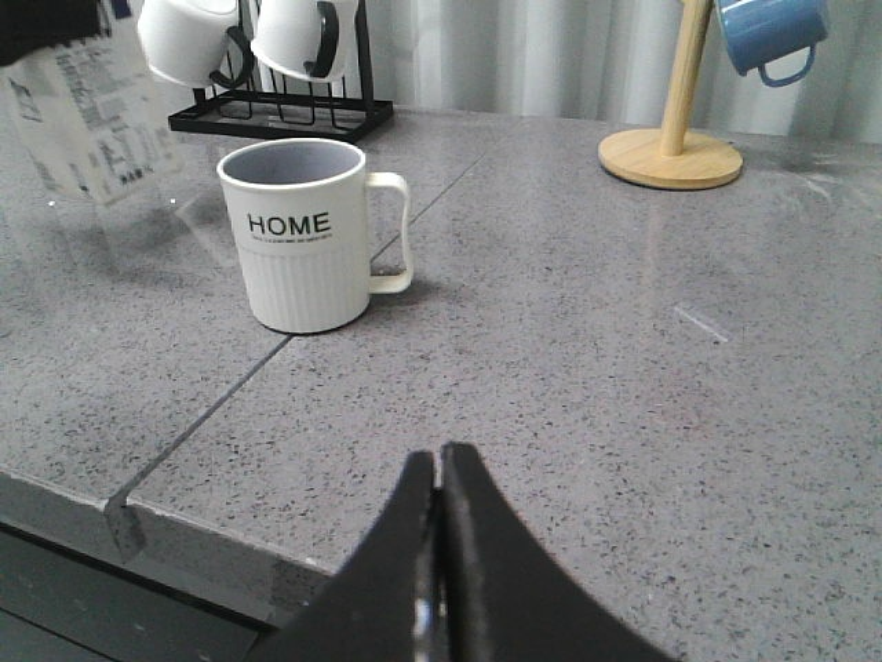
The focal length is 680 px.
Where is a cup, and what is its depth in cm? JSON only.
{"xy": [295, 192], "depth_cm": 35.7}
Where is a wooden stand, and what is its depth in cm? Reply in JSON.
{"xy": [669, 157], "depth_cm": 61.9}
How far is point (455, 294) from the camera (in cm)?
44.7
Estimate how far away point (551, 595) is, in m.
0.07
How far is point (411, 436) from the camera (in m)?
0.33
